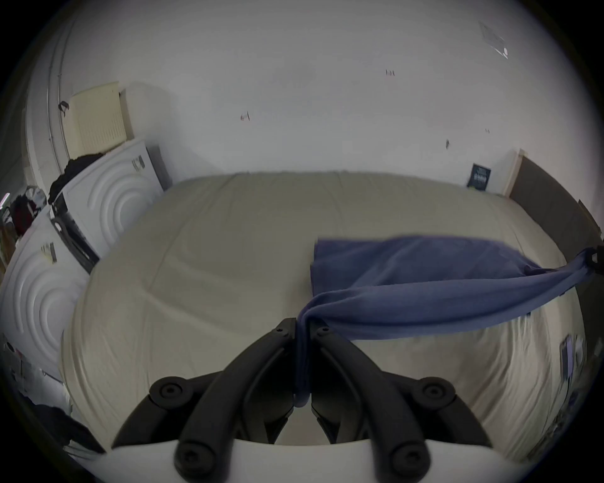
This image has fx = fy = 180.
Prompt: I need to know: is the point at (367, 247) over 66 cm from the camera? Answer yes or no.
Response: no

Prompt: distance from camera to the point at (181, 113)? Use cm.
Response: 64.7

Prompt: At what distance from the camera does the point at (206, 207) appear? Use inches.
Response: 21.6

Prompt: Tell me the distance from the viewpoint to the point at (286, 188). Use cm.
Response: 59.7

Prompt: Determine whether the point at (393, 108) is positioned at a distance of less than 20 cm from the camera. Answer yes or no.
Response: no

